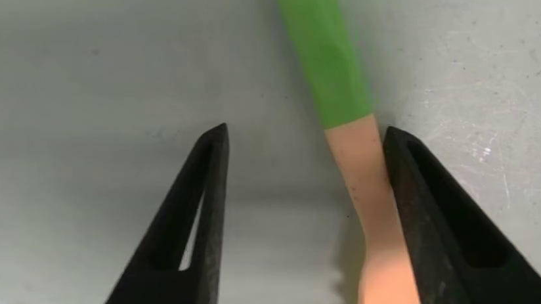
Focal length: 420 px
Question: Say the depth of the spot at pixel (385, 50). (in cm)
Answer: 11.8 cm

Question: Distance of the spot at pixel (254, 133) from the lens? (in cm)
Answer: 12.7 cm

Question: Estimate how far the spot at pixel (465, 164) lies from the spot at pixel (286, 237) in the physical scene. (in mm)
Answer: 60 mm

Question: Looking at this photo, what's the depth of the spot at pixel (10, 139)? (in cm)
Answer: 13.2 cm

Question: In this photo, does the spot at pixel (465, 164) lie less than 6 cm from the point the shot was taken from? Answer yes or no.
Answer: no

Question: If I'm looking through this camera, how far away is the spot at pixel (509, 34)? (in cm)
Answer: 11.5 cm

